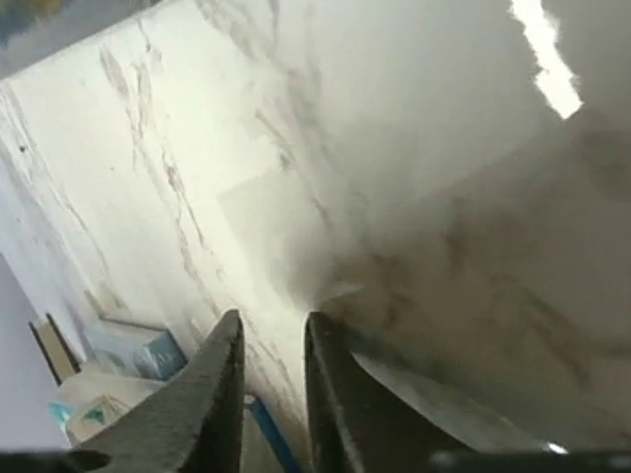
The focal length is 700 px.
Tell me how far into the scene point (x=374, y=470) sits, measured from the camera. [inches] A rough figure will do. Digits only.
3
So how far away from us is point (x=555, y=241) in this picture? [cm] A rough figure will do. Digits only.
8
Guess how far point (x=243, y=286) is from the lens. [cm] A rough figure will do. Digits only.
18
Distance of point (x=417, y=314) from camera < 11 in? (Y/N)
Y
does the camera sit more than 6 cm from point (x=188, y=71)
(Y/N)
Y
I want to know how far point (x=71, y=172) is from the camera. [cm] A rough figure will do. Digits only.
27
